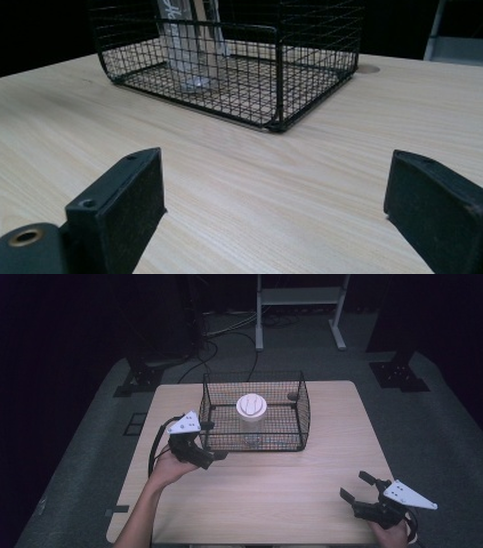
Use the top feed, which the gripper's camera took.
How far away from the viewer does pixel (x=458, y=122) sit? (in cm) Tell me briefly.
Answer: The range from the camera to pixel (x=458, y=122) is 28.0 centimeters.
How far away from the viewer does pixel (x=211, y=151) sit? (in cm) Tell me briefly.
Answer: The range from the camera to pixel (x=211, y=151) is 27.0 centimeters.
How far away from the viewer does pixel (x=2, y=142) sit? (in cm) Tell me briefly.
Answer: The range from the camera to pixel (x=2, y=142) is 32.3 centimeters.
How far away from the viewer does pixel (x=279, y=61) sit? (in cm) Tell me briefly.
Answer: The range from the camera to pixel (x=279, y=61) is 24.5 centimeters.
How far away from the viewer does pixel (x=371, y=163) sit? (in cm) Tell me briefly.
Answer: The range from the camera to pixel (x=371, y=163) is 23.4 centimeters.
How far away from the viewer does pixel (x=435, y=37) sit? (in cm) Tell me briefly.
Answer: The range from the camera to pixel (x=435, y=37) is 181.7 centimeters.
